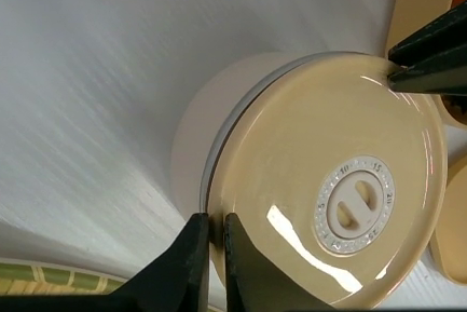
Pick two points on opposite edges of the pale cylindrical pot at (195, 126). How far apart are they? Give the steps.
Actual span ≈ 12.8 cm
Edge pixels: (174, 140), (441, 201)
Span in pixels = √((441 − 174)² + (201 − 140)²) = 274 px
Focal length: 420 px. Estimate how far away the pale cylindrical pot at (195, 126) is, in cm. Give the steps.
Distance from the camera = focal length × actual span / span in pixels = 420 × 12.8 / 274 = 19.6 cm
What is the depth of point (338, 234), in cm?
17.6
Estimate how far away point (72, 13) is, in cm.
18.3
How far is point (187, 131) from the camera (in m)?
0.21
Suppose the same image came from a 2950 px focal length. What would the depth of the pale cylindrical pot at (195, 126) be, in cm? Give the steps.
Distance from the camera = focal length × actual span / span in pixels = 2950 × 12.8 / 274 = 137.8 cm
